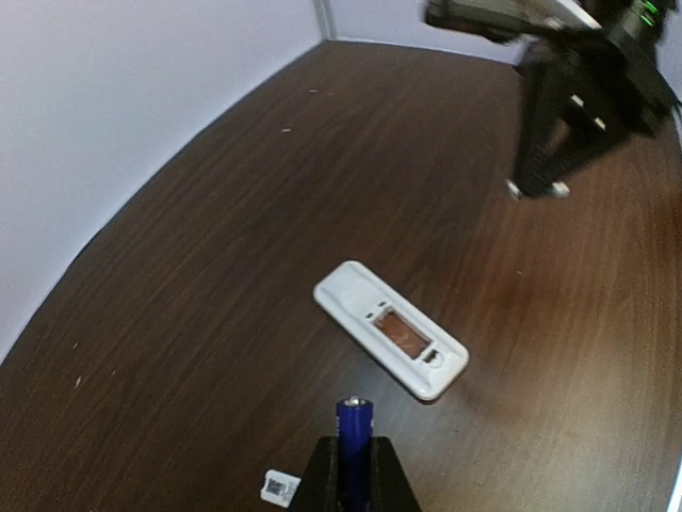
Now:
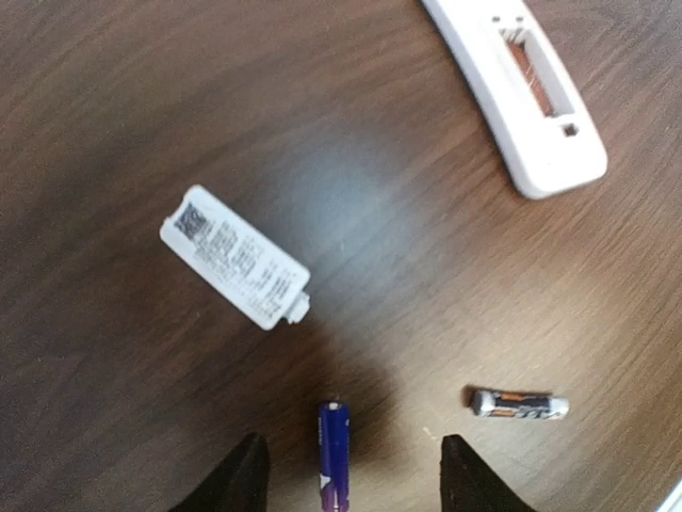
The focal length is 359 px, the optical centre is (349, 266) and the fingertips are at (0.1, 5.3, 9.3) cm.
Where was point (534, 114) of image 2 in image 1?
[407, 362]
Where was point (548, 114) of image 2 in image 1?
[420, 352]
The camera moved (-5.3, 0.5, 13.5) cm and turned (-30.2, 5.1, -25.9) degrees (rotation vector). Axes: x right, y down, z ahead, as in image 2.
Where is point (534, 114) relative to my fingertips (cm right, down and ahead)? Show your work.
In image 1: (407, 362)
Lens distortion: too large to triangulate
Depth by eye ≈ 11.7 cm
Right of the camera ≈ 7.1 cm
Down from the camera ≈ -5.8 cm
From the fingertips = (right, down, depth) − fingertips = (7.1, -5.8, 11.7) − (0.1, 5.3, 9.3) = (7.0, -11.1, 2.4) cm
If I closed now, would that point be between the fingertips? no
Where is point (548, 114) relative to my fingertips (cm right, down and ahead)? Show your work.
In image 1: (420, 352)
Lens distortion: too large to triangulate
Depth by eye ≈ 13.0 cm
Right of the camera ≈ 8.6 cm
Down from the camera ≈ -6.6 cm
From the fingertips = (right, down, depth) − fingertips = (8.6, -6.6, 13.0) − (0.1, 5.3, 9.3) = (8.5, -11.9, 3.7) cm
If I closed now, would that point be between the fingertips? no
